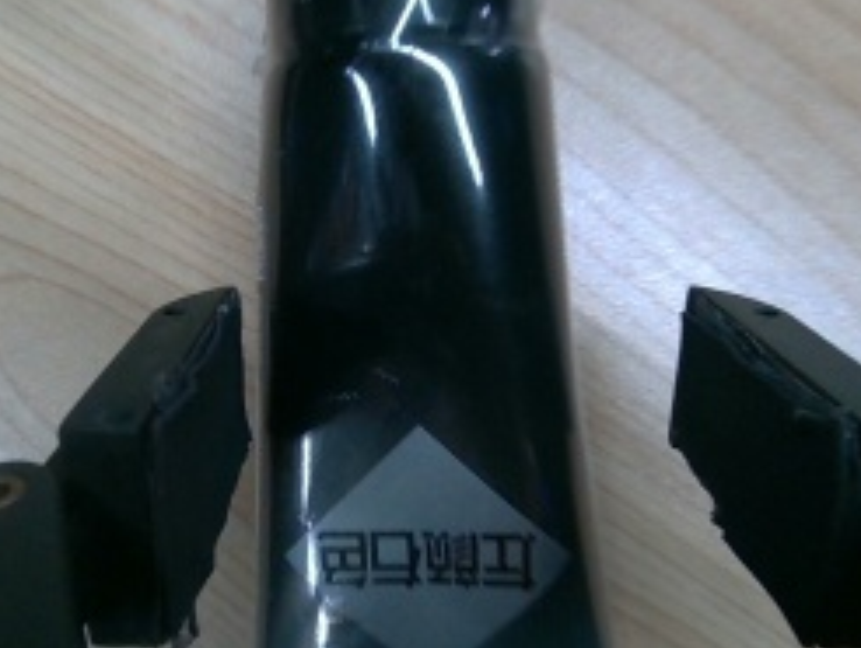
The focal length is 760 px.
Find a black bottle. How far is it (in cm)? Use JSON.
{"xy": [428, 611], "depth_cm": 9.2}
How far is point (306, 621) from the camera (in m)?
0.093
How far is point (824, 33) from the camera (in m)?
0.129
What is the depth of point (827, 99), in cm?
12.8
